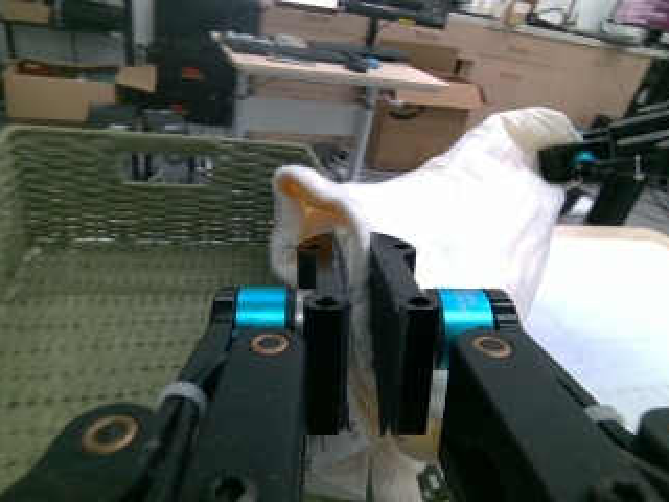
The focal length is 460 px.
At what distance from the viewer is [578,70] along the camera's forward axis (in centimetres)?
301.0

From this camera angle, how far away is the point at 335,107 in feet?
6.692

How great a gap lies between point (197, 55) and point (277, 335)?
9.306 feet

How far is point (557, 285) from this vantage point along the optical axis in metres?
0.544

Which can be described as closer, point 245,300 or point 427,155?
point 245,300

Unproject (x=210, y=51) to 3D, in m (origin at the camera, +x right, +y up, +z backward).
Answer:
(-0.726, 1.160, -2.588)

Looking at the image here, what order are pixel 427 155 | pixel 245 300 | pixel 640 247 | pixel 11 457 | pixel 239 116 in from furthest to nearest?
pixel 427 155
pixel 239 116
pixel 640 247
pixel 11 457
pixel 245 300

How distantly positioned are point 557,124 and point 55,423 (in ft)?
1.223

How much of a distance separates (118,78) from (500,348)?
273.3 cm

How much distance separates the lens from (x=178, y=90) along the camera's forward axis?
8.603 feet

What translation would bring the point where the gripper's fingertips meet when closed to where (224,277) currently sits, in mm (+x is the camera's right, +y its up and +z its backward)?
(-108, -17, -313)

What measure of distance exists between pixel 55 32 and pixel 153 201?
9.246 ft

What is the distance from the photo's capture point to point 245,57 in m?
1.501

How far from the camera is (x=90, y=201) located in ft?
1.340

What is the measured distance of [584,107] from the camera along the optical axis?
10.410ft

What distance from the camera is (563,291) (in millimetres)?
534

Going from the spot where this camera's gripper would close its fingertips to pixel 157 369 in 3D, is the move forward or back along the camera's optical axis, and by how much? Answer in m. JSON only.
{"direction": "forward", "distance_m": 0.207}

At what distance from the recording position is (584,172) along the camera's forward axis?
11.49 inches

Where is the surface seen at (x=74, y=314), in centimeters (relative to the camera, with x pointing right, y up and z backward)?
(-20.8, -5.1, -34.9)

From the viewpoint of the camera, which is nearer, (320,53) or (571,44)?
(320,53)

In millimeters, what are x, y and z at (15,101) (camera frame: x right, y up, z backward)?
(-1555, 729, -2105)

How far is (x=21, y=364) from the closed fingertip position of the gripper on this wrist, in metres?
0.297

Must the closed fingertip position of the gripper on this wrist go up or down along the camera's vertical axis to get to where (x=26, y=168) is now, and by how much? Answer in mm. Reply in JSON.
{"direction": "up", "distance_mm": 79}

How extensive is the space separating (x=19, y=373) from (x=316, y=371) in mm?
307

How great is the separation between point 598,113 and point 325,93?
221.2 centimetres

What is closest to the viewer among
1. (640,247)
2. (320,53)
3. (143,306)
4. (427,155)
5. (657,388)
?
(143,306)

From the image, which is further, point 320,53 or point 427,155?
point 427,155
